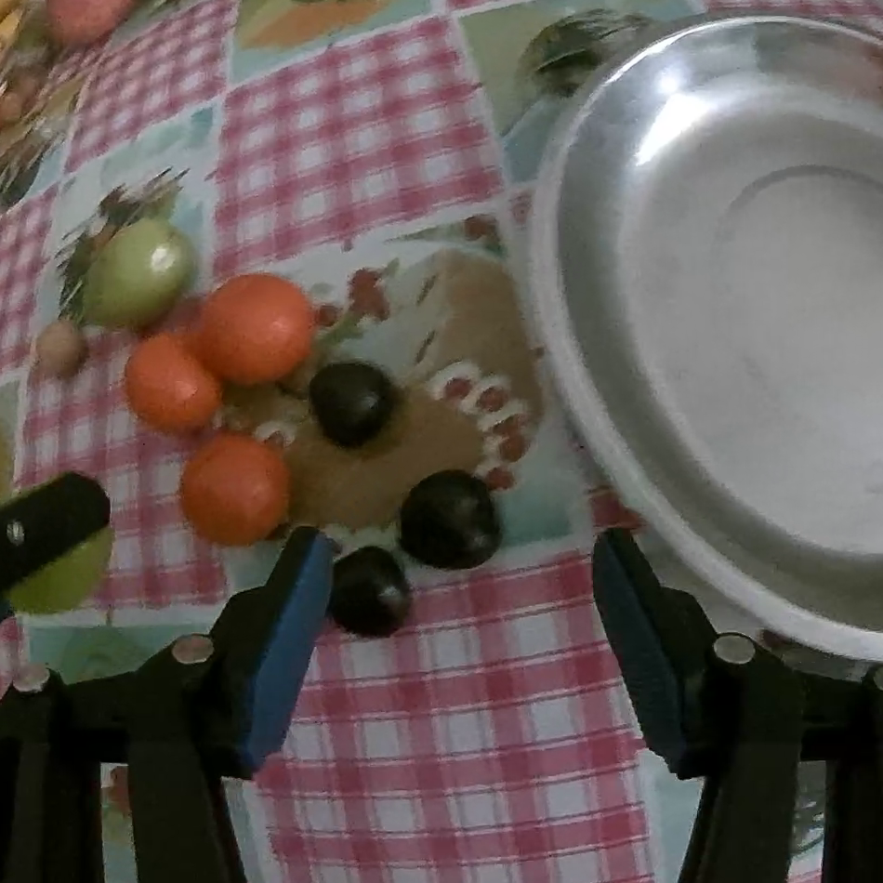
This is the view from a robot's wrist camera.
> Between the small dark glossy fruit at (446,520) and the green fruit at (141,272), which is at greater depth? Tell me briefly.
The green fruit is further.
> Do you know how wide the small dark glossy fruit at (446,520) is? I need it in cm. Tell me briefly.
Something like 2.6 cm.
